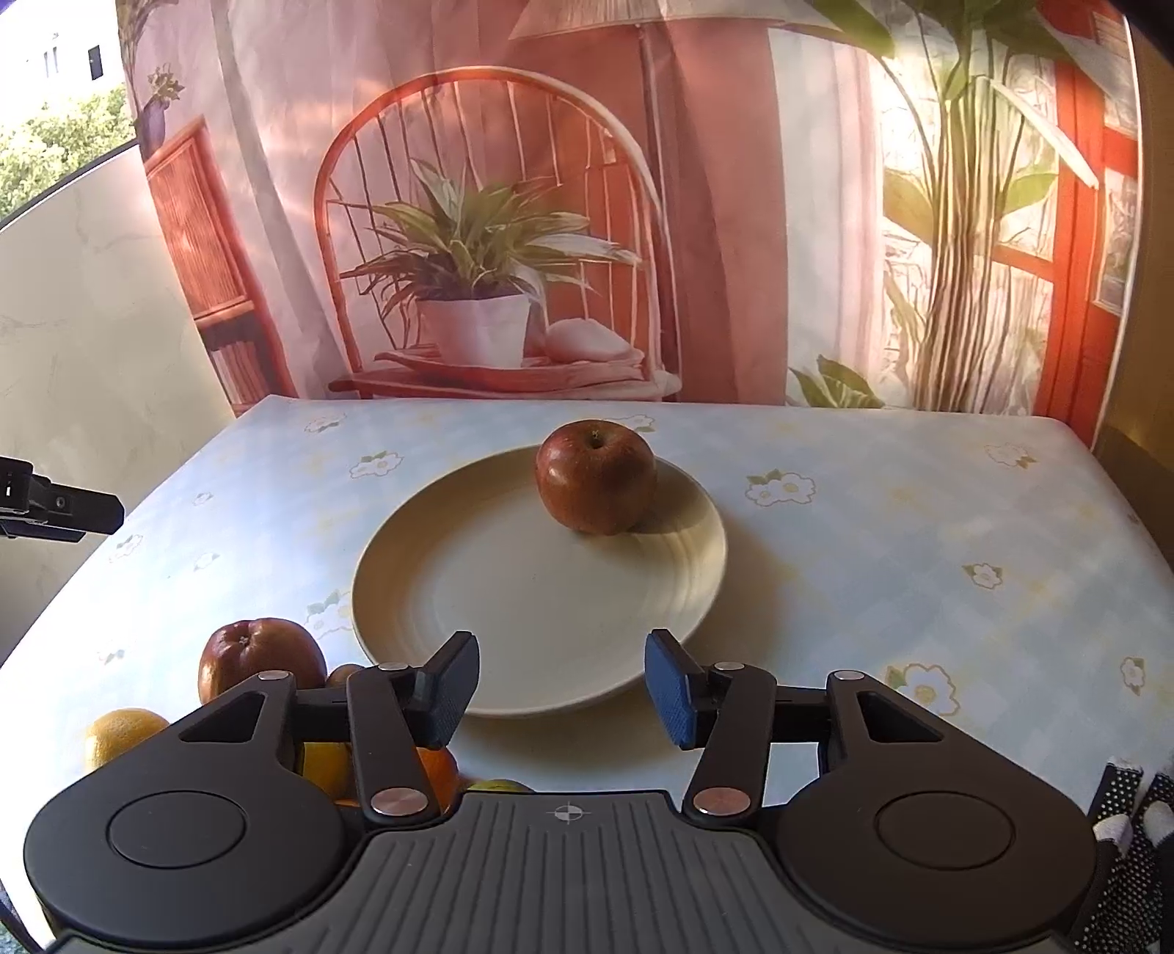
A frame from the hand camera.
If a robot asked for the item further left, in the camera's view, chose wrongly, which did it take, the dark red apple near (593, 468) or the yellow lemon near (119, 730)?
the dark red apple
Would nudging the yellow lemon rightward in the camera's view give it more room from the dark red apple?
no
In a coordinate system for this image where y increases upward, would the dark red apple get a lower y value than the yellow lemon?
no
